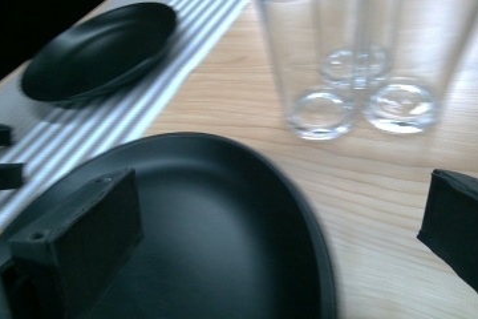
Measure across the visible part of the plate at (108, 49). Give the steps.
Real size ≈ 19.9 cm
Edge pixels: (22, 91), (175, 20)
Size in pixels = √((175 − 22)² + (91 − 20)²) = 169 px
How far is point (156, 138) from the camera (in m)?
0.211
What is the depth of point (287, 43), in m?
0.167
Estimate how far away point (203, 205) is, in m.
0.194
